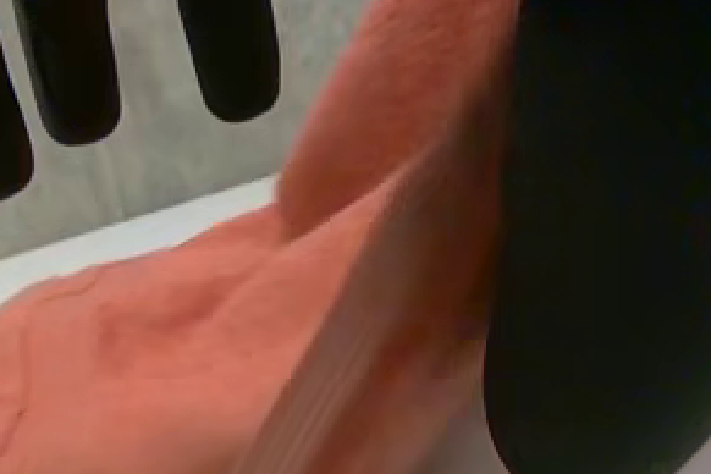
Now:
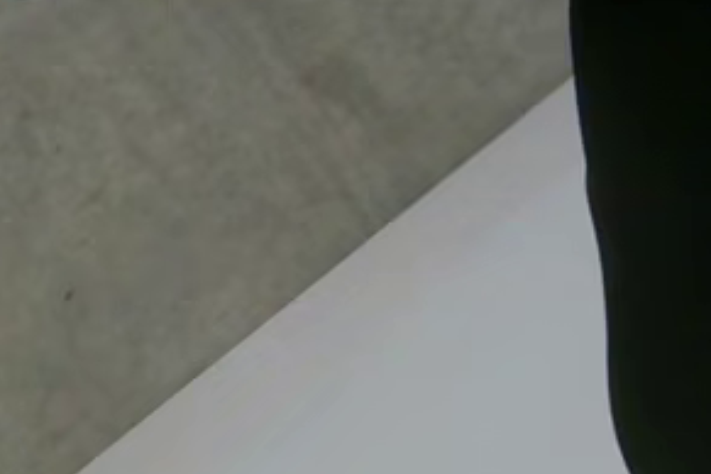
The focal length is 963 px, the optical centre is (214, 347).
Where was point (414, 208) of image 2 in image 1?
[156, 214]
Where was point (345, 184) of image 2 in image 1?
[97, 164]
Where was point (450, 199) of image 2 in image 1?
[187, 215]
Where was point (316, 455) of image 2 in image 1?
out of view
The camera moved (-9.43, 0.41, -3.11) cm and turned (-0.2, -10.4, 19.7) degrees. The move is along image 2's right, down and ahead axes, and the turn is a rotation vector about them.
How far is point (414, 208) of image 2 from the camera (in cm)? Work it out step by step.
In image 1: (156, 214)
Lens distortion: small
Corrected for the turn = (156, 214) rotated by (0.2, 10.4, -19.7) degrees = (286, 208)
Disparity in x = 286 − 414 = -128 px
Pixels from centre = 286 − 214 = 72 px
Depth = (focal length × move right − pixels from centre × move ahead) ÷ disparity = (963 × (-9.43) − 72 × (-3.11)) ÷ (-128) = (-9081.09 − (-223.92)) ÷ (-128) = -8857.17 ÷ (-128) = 69.2 cm
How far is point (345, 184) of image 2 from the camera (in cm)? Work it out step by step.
In image 1: (97, 164)
Lens distortion: small
Corrected for the turn = (97, 164) rotated by (0.2, 10.4, -19.7) degrees = (214, 183)
Disparity in x = 214 − 345 = -131 px
Pixels from centre = 214 − 214 = 0 px
Depth = (focal length × move right − pixels from centre × move ahead) ÷ disparity = (963 × (-9.43) − 0 × (-3.11)) ÷ (-131) = (-9081.09 − 0) ÷ (-131) = -9081.09 ÷ (-131) = 69.3 cm
